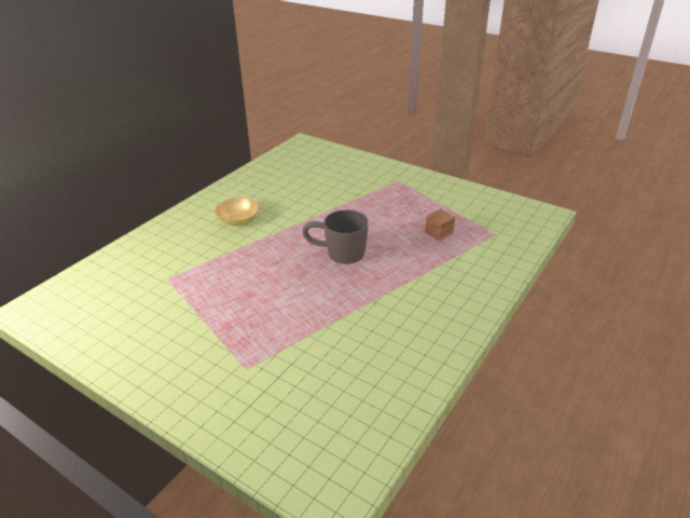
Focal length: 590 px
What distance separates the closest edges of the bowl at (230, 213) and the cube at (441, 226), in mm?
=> roughly 293 mm
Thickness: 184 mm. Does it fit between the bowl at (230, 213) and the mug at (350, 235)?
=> no
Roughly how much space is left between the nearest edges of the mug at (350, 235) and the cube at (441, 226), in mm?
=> roughly 114 mm
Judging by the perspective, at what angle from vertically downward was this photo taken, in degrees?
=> roughly 54 degrees
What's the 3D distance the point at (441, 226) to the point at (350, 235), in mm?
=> roughly 168 mm
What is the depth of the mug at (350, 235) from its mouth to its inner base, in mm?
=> roughly 57 mm
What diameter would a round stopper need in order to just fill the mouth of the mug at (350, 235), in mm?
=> roughly 68 mm
